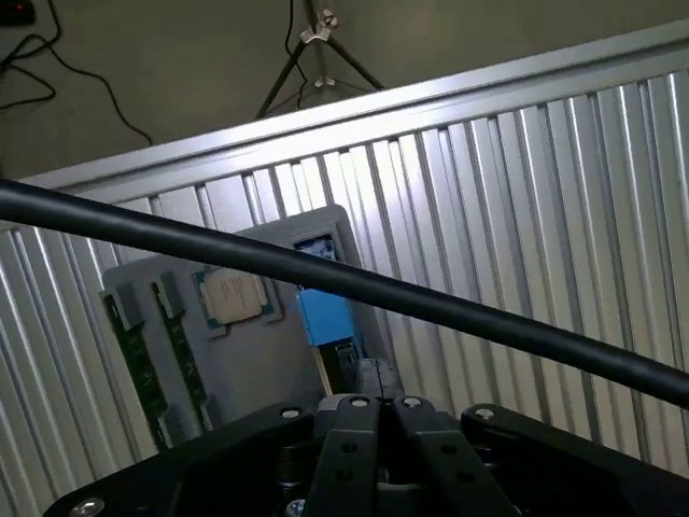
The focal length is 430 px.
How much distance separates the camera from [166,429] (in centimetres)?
34.2

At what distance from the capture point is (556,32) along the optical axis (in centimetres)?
117.7

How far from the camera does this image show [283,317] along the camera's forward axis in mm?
348

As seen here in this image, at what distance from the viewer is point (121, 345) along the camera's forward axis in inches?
12.74

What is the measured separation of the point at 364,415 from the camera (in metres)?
0.106

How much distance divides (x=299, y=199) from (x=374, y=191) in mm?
60

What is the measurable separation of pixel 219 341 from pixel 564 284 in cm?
29.1

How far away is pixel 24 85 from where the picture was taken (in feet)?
3.825

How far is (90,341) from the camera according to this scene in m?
0.356

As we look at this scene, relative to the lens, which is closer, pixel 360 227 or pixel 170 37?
pixel 360 227

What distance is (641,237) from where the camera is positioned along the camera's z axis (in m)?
0.348

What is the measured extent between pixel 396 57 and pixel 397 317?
1045mm

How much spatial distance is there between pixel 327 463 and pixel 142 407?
0.303 m

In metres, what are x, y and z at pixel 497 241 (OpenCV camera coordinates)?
(0.126, -0.017, 0.346)

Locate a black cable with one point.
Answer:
[453, 308]

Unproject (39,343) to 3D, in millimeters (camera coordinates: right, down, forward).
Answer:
(-259, 68, 356)

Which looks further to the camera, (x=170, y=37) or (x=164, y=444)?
(x=170, y=37)

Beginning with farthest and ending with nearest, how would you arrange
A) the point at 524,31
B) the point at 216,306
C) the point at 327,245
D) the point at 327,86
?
1. the point at 524,31
2. the point at 327,86
3. the point at 216,306
4. the point at 327,245
